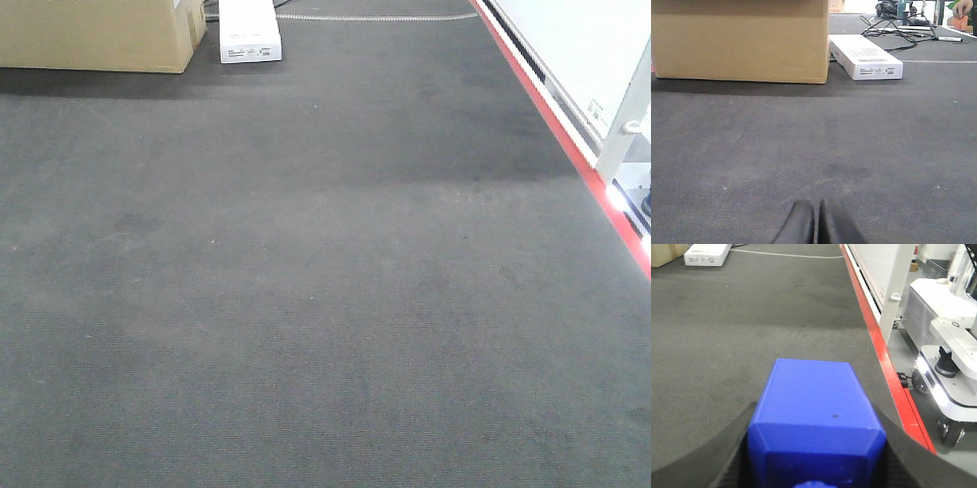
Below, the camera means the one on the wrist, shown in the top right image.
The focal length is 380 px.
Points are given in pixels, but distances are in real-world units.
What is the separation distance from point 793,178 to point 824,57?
0.52 meters

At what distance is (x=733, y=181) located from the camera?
51.5cm

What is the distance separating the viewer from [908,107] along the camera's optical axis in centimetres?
82.7

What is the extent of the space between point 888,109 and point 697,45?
0.51 m

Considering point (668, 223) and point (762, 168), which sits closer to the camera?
point (668, 223)

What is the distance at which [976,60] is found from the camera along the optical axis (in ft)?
4.30

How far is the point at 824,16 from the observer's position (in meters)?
0.92

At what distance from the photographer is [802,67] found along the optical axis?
991 millimetres

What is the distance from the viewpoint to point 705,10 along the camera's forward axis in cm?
94.9

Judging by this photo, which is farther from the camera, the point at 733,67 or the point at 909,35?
the point at 909,35

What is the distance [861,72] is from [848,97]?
0.17 meters

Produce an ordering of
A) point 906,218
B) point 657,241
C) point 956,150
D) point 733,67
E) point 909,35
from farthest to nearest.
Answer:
point 909,35
point 733,67
point 956,150
point 906,218
point 657,241

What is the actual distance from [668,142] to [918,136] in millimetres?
426

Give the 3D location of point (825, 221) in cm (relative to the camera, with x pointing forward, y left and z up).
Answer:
(10.0, -0.3, -2.6)

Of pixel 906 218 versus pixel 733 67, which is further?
pixel 733 67

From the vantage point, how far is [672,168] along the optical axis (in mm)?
552

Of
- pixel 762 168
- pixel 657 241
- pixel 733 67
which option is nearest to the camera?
pixel 657 241

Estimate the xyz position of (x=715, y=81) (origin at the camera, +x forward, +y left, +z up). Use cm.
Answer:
(102.0, 26.0, 10.7)

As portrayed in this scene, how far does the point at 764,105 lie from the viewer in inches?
32.90

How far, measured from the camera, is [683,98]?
2.845 feet

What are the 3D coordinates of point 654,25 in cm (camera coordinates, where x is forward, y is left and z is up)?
(97.6, 39.9, 24.1)

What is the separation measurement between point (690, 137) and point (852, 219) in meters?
0.35

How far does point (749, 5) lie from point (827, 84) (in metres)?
0.27
